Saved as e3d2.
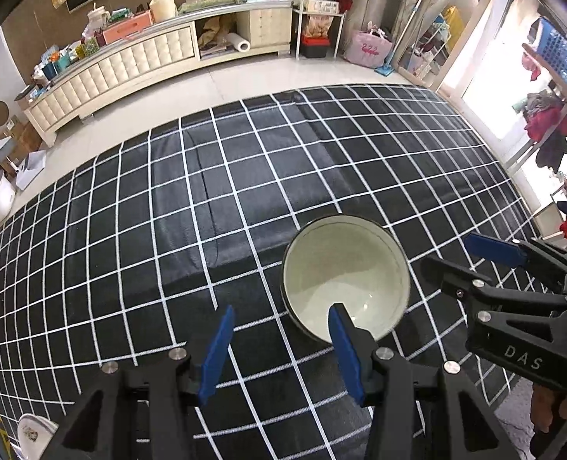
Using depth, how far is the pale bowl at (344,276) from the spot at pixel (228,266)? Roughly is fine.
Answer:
108 millimeters
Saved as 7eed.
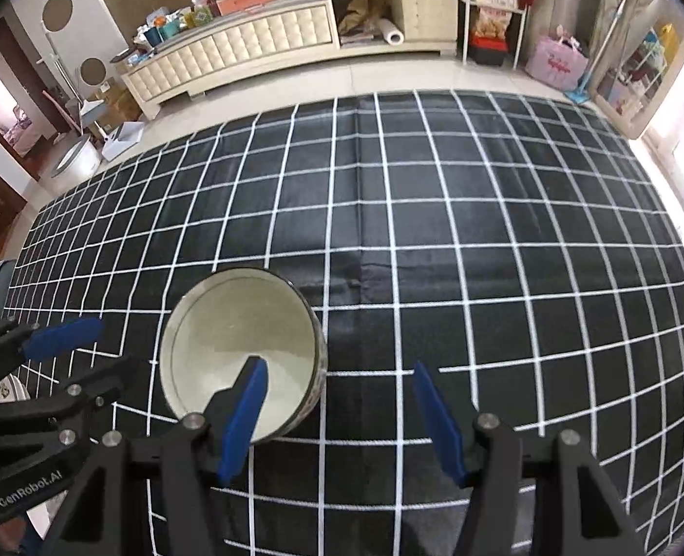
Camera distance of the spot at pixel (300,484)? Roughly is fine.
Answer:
159 millimeters
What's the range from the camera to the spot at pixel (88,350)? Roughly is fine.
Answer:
224 millimeters
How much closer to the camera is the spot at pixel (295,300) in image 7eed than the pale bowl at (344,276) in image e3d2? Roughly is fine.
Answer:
50 millimeters
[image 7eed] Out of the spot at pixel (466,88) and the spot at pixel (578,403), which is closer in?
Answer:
The spot at pixel (578,403)
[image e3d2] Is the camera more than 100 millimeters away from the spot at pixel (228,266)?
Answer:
Yes
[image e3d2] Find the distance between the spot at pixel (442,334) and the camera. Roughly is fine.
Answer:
194 millimeters
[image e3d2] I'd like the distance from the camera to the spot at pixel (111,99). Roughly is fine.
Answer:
939 millimeters
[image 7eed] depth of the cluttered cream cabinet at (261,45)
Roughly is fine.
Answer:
1021 millimeters
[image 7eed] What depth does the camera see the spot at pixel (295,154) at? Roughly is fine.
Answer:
284 millimeters
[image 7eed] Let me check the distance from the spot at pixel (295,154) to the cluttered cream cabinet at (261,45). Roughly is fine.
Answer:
1239 millimeters
